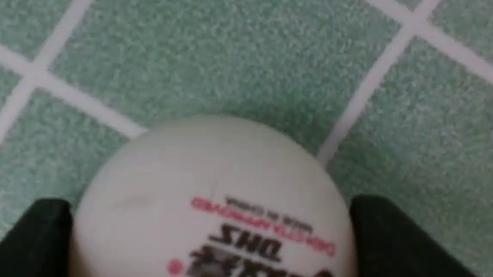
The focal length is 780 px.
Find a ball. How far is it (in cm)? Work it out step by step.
Pixel: (212, 255)
Edges: (73, 233), (352, 233)
Size in pixels = 352 - 73 = 279 px
True size ~ 3.6 cm
Depth = focal length * true size / size in pixels = 780 * 3.6 / 279 = 10.1 cm
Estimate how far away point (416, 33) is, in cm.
12.9
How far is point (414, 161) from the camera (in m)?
0.133
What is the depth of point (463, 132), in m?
0.133
